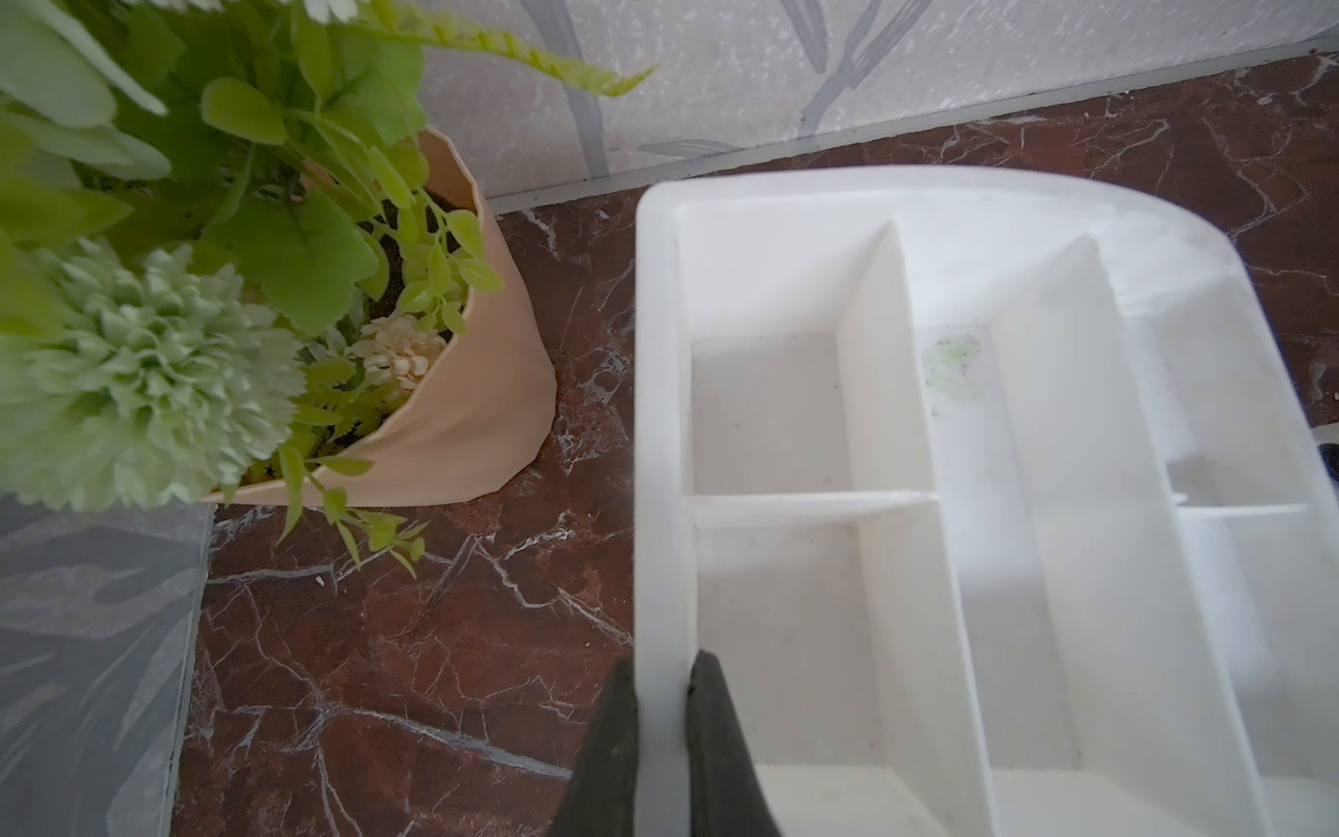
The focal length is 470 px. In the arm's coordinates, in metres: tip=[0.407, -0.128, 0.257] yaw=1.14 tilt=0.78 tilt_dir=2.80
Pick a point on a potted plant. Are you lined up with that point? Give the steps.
Potted plant: at (267, 321)
Going straight down, the gripper lands at: (667, 681)
Gap right in the image: about -0.106 m
Gap up in the image: about 0.079 m
Image right, in the arm's axes = (cos(yaw), sin(yaw)) = (cos(1.14), sin(1.14)) = (0.418, 0.909)
Image up, in the arm's axes = (-sin(yaw), cos(yaw)) = (-0.909, 0.418)
Move = gap right * image right + gap up * image up = -0.106 * (0.418, 0.909) + 0.079 * (-0.909, 0.418) = (-0.116, -0.063) m
Goal = tip + move = (0.407, -0.128) + (-0.116, -0.063) = (0.291, -0.191) m
Length of the move = sqrt((-0.116)^2 + (-0.063)^2) = 0.132 m
Lined up (within 0.02 m)? 0.132 >= 0.02, so no
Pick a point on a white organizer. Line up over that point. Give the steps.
White organizer: at (987, 518)
Going straight down, the gripper lands at: (667, 681)
Gap right in the image: about 0.100 m
Gap up in the image: about 0.036 m
Image right, in the arm's axes = (cos(yaw), sin(yaw)) = (cos(1.14), sin(1.14)) = (0.418, 0.909)
Image up, in the arm's axes = (-sin(yaw), cos(yaw)) = (-0.909, 0.418)
Move = gap right * image right + gap up * image up = 0.100 * (0.418, 0.909) + 0.036 * (-0.909, 0.418) = (0.009, 0.106) m
Goal = tip + move = (0.407, -0.128) + (0.009, 0.106) = (0.416, -0.022) m
Length of the move = sqrt(0.009^2 + 0.106^2) = 0.106 m
Lined up already (within 0.02 m)? 0.106 >= 0.02, so no
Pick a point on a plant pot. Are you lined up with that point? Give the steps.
Plant pot: at (467, 431)
Going straight down, the gripper lands at: (667, 681)
Gap right in the image: about -0.116 m
Gap up in the image: about 0.087 m
Image right, in the arm's axes = (cos(yaw), sin(yaw)) = (cos(1.14), sin(1.14)) = (0.418, 0.909)
Image up, in the arm's axes = (-sin(yaw), cos(yaw)) = (-0.909, 0.418)
Move = gap right * image right + gap up * image up = -0.116 * (0.418, 0.909) + 0.087 * (-0.909, 0.418) = (-0.128, -0.069) m
Goal = tip + move = (0.407, -0.128) + (-0.128, -0.069) = (0.279, -0.197) m
Length of the move = sqrt((-0.128)^2 + (-0.069)^2) = 0.145 m
Lined up (within 0.02 m)? 0.145 >= 0.02, so no
